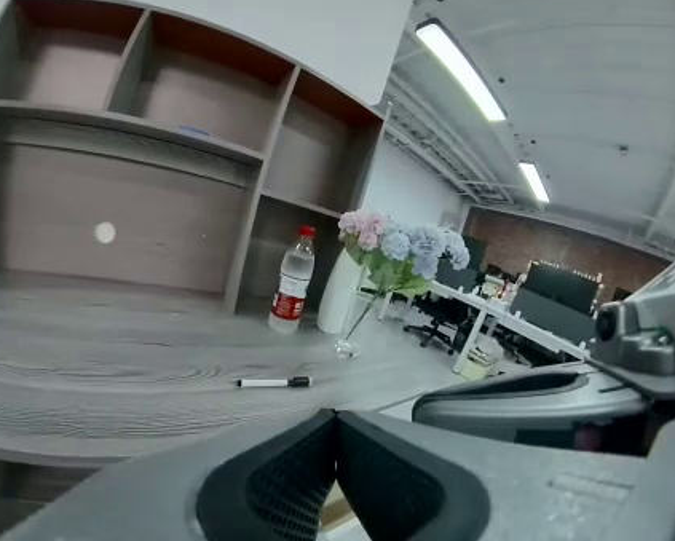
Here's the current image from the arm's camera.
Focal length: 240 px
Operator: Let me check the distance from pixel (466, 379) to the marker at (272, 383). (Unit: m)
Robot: The distance is about 2.464 m.
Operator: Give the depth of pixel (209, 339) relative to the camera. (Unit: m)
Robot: Roughly 0.377 m from the viewpoint.
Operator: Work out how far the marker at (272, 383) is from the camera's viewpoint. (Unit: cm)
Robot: 31.7 cm from the camera.
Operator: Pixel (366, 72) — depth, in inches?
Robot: Estimated at 24.5 in.
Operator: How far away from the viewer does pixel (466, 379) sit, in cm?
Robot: 211.7 cm or so.
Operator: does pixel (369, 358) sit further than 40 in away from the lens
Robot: No
